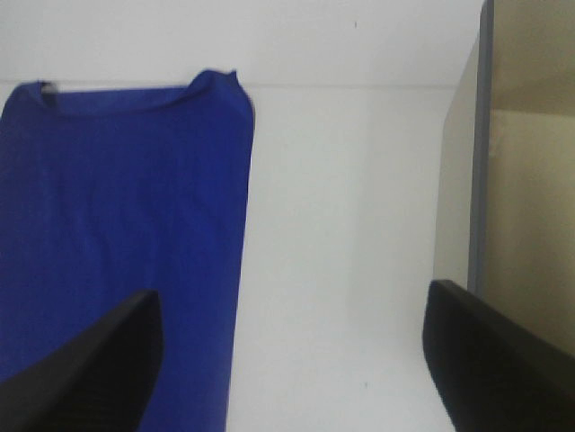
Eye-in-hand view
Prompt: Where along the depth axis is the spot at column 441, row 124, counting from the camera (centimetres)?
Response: 54

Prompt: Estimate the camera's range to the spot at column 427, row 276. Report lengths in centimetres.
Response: 49

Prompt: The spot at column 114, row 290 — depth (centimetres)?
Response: 51

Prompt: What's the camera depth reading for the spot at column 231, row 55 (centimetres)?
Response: 59

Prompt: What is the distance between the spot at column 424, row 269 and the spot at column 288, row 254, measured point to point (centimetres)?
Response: 15

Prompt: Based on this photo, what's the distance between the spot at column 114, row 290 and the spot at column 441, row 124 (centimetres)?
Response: 42

